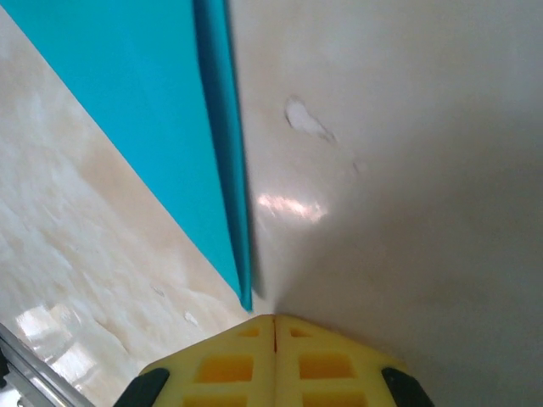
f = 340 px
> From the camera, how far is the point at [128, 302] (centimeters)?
13.5 centimeters
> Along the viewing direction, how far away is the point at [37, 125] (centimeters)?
12.7 centimeters
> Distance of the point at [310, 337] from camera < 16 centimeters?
yes
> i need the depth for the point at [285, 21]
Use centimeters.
6.4 centimeters
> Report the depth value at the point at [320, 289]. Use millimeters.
81 millimeters
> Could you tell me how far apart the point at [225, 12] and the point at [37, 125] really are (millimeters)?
99 millimeters
